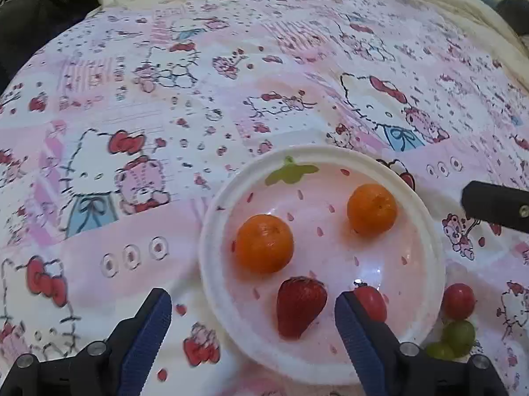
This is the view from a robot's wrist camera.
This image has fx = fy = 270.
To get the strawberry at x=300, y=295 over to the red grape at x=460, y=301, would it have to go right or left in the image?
right
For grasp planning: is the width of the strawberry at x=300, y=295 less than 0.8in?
No
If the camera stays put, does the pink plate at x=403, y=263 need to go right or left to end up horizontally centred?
left
